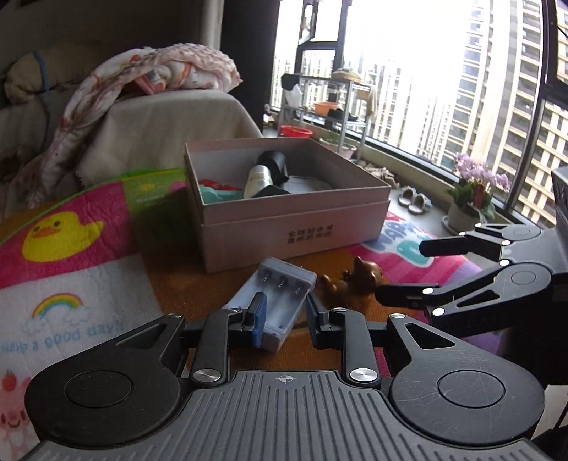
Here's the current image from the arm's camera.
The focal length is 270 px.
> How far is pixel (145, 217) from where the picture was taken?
28.7 centimeters
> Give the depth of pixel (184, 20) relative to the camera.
61.6 centimeters
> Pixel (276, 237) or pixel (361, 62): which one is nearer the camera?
Pixel (276, 237)
